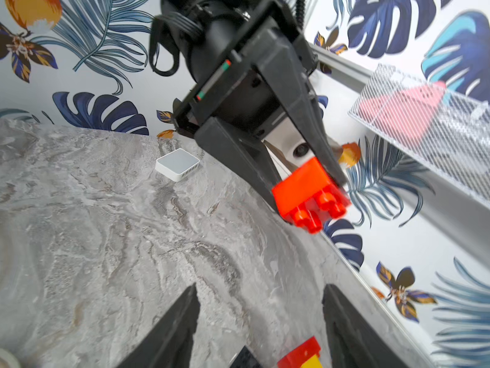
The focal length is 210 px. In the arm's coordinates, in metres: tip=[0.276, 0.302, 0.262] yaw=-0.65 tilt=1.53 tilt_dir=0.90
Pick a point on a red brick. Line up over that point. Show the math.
Red brick: at (310, 197)
Where the gripper would land: below the image
Gap right in the image: about 0.007 m
Gap up in the image: about 0.033 m
Image right, in the arm's axes = (cos(yaw), sin(yaw)) = (cos(-0.65), sin(-0.65)) = (0.796, -0.605)
Image up, in the arm's axes = (-sin(yaw), cos(yaw)) = (0.605, 0.796)
Move = gap right * image right + gap up * image up = 0.007 * (0.796, -0.605) + 0.033 * (0.605, 0.796) = (0.026, 0.022) m
Goal = tip + move = (0.276, 0.302) + (0.026, 0.022) = (0.302, 0.324) m
Length of the move = sqrt(0.026^2 + 0.022^2) = 0.034 m
Lined up before the move (within 0.02 m)? 0.034 >= 0.02, so no
